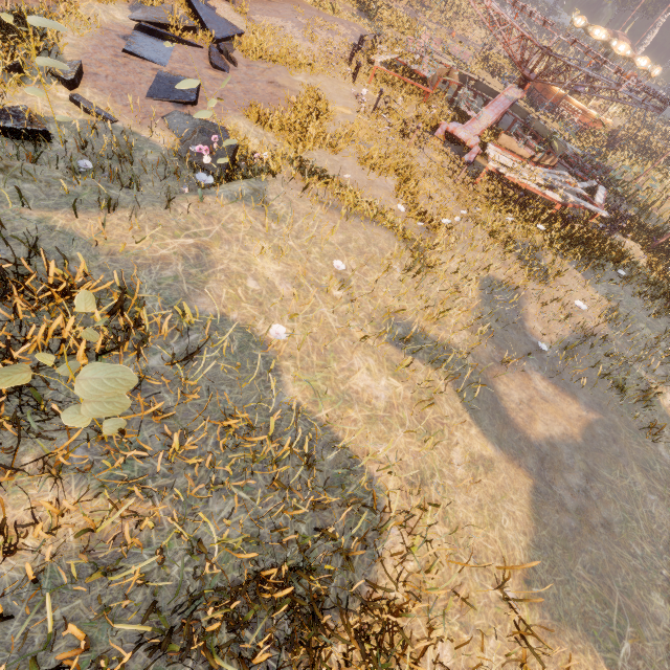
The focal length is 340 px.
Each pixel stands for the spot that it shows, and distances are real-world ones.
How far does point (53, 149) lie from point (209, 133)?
277cm

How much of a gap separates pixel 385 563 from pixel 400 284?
4397mm

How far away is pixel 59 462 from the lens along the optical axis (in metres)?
2.57

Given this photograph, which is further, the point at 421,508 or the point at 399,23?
the point at 399,23

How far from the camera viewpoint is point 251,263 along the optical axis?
188 inches

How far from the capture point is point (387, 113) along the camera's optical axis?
12.0 meters

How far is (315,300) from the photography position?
491cm

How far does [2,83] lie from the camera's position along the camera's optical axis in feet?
20.7

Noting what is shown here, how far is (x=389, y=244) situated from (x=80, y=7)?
1078cm

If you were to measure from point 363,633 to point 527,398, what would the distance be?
186 inches

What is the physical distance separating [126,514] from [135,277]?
2.51 meters

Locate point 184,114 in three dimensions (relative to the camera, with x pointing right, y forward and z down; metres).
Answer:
(-3.37, 7.52, -4.95)

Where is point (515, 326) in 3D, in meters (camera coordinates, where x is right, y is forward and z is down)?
(4.04, 7.49, -0.20)

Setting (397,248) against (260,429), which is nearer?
(260,429)

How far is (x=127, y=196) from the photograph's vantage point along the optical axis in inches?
179

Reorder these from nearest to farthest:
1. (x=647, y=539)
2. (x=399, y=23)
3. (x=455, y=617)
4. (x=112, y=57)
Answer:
(x=455, y=617) < (x=647, y=539) < (x=112, y=57) < (x=399, y=23)

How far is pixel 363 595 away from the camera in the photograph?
9.98ft

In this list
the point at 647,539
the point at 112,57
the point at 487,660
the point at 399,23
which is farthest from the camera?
the point at 399,23

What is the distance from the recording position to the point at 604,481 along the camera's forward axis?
5.34 m

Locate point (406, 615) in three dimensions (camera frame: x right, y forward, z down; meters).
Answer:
(0.61, 2.85, 2.39)

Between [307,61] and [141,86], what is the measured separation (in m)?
6.44

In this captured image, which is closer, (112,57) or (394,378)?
(394,378)

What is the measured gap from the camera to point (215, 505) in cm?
298
